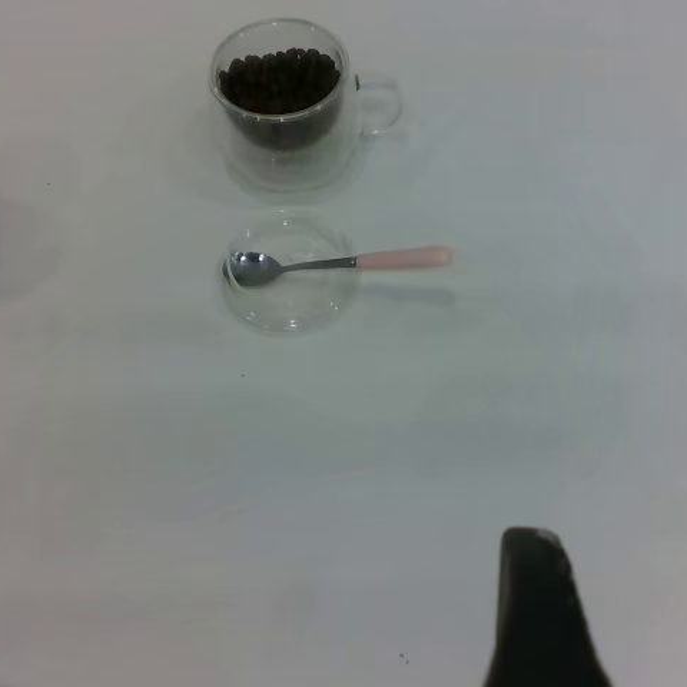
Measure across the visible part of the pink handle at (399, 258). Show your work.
Actual span ≈ 5.9 cm
Endpoints: (356, 262), (452, 255)
Span in pixels = √((452 - 356)² + (262 - 255)²) = 96 px
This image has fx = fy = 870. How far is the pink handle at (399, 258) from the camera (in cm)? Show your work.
Depth = focal length · actual span / span in pixels = 870 · 5.9 / 96 = 53.5 cm
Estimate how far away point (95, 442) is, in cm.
50.5
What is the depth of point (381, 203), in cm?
58.4
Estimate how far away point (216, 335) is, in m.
0.54
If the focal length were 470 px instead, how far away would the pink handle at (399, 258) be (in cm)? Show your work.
Depth = focal length · actual span / span in pixels = 470 · 5.9 / 96 = 28.9 cm
